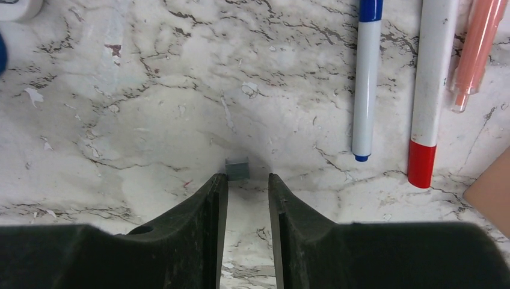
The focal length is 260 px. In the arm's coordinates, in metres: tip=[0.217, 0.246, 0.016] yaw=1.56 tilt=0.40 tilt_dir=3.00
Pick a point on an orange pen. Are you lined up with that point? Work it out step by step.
Orange pen: pixel (477, 47)
Where the gripper would land: (247, 176)
Offset right in the image ≈ 0.103 m
Offset up in the image ≈ 0.070 m
Image right, in the arm's axes = (cos(yaw), sin(yaw)) = (cos(1.56), sin(1.56)) = (0.011, 1.000)
Image up, in the arm's axes = (-sin(yaw), cos(yaw)) = (-1.000, 0.011)
Move = offset right × image right + offset up × image up = 0.103 × (0.011, 1.000) + 0.070 × (-1.000, 0.011) = (-0.069, 0.104) m
Goal = tip + move = (0.217, 0.246) + (-0.069, 0.104) = (0.148, 0.350) m
Distance to move = √((-0.069)² + 0.104²) = 0.125 m
Lined up (within 0.02 m)? 0.125 ≥ 0.02, so no
